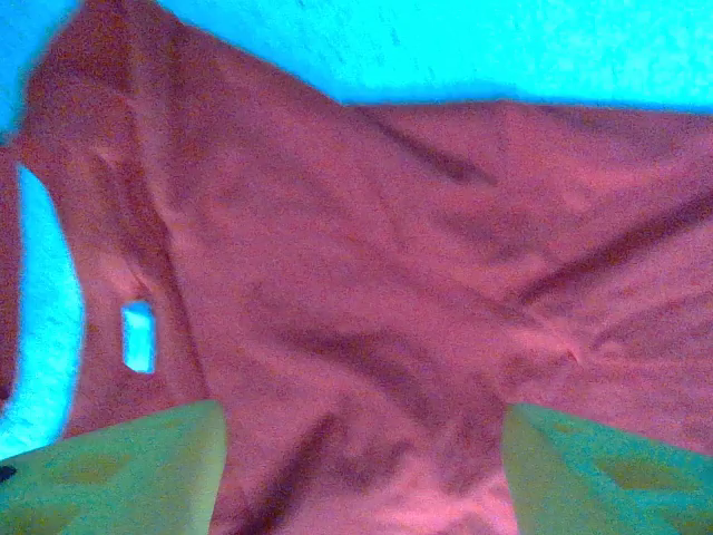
Prompt: What is the forward (approach-axis) distance from the jaw tips to the red cloth at pixel (372,275)?
Response: approximately 11.4 cm

Prompt: Is the gripper lined up with the red cloth at pixel (372,275) to within 4 cm? Answer yes or no.
Response: yes

